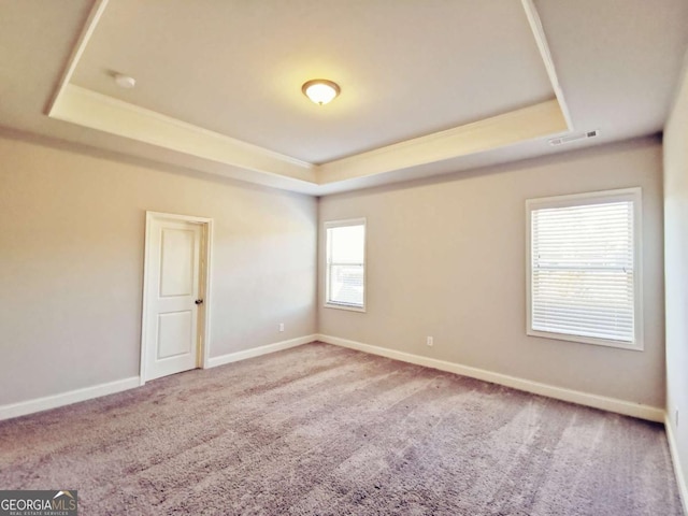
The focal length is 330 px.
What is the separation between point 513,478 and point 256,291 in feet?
13.1

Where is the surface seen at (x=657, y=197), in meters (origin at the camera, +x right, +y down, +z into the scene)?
(2.97, -0.58, 3.12)

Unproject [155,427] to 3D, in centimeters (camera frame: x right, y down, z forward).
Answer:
(-168, 151, 293)

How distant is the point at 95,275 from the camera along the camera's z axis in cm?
361

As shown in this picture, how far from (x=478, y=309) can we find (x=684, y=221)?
235cm

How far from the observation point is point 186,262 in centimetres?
448

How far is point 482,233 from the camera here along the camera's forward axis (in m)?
4.22

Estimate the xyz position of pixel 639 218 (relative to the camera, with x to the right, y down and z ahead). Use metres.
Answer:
(2.87, -0.38, 3.20)

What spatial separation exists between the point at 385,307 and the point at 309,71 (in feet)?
11.6

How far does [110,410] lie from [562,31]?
470 cm

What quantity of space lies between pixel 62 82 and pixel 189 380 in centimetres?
330

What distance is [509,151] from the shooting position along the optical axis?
3.59 m

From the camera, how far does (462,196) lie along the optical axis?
4395 mm

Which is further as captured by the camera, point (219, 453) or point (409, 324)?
point (409, 324)

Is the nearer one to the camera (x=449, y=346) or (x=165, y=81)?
(x=165, y=81)

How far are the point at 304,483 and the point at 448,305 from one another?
298cm

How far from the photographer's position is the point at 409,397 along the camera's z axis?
3.64 m

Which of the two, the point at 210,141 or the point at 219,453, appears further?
the point at 210,141

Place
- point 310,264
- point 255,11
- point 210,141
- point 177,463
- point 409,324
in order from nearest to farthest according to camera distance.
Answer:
1. point 255,11
2. point 177,463
3. point 210,141
4. point 409,324
5. point 310,264

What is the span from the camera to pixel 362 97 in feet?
10.2

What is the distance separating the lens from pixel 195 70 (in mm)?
2664

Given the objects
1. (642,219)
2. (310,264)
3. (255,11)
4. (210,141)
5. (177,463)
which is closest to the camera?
(255,11)

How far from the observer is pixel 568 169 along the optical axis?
3607 millimetres
